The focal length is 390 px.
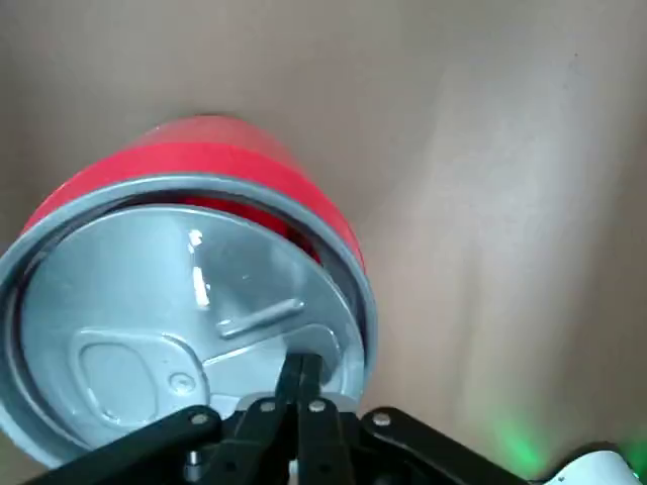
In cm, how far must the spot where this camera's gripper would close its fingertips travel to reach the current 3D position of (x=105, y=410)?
8.9

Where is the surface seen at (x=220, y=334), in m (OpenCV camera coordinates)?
(-0.041, 0.034, 0.155)

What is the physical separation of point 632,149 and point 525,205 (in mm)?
133

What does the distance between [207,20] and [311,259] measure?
0.844 ft

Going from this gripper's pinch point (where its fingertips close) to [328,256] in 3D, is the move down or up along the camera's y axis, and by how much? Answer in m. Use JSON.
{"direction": "up", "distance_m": 0.047}

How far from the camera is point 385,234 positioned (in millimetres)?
401

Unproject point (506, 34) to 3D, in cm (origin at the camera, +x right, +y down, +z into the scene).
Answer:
(16.5, -19.4, 35.4)

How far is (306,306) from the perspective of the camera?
150mm

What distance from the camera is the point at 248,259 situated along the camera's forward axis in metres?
0.142

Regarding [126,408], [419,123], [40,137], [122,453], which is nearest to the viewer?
[122,453]

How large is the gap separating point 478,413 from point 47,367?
516 millimetres

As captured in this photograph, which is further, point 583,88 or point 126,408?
point 583,88

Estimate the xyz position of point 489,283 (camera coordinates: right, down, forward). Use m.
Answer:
(0.189, 0.041, 0.450)

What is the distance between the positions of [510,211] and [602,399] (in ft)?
1.178

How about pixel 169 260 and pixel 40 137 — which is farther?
pixel 40 137

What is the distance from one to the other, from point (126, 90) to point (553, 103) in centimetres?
39.3

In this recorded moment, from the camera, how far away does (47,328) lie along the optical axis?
0.153 m

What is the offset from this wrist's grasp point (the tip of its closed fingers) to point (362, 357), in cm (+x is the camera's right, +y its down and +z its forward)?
(2.3, -0.6, 0.3)

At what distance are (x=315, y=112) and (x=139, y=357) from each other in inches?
10.15

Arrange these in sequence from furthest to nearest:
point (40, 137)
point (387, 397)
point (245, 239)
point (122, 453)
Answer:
point (387, 397), point (40, 137), point (245, 239), point (122, 453)

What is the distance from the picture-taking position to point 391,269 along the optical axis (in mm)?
417

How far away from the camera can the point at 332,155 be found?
36.1 cm

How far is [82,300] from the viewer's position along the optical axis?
0.148 meters

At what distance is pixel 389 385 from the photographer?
1.560 ft

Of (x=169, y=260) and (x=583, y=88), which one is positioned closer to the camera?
(x=169, y=260)

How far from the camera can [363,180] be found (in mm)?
376

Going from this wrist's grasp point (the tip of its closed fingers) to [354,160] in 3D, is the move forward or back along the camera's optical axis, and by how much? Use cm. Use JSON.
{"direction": "forward", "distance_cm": 21.1}
